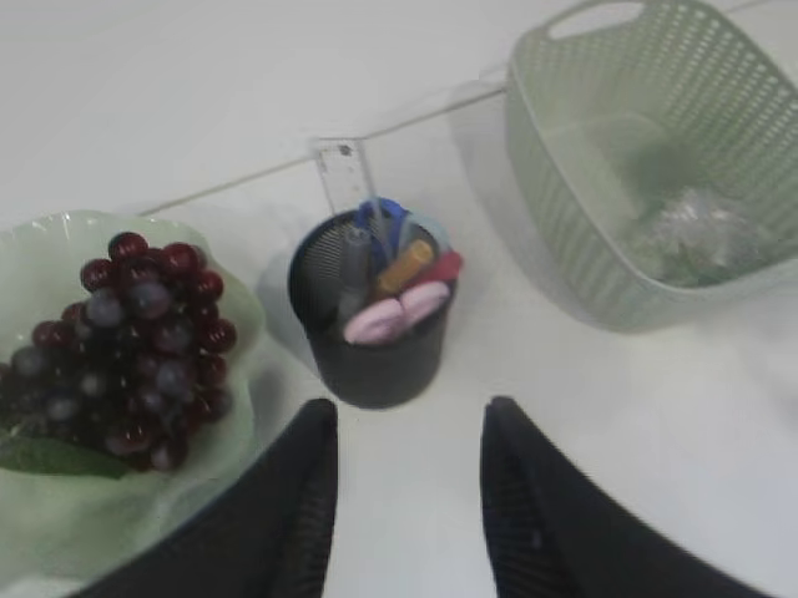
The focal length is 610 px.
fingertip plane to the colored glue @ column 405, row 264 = 16.7 centimetres
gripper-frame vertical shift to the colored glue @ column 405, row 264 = 2.4 centimetres down
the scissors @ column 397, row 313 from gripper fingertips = 14.9 centimetres
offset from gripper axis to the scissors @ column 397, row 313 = 0.4 centimetres to the left and 3.8 centimetres down
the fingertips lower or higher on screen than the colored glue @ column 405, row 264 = lower
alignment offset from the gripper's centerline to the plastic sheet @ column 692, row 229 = 18.0 centimetres to the right and 3.9 centimetres down
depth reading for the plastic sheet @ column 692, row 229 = 38.9 centimetres
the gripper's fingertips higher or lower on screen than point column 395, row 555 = higher
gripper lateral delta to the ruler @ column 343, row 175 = 4.6 centimetres to the left
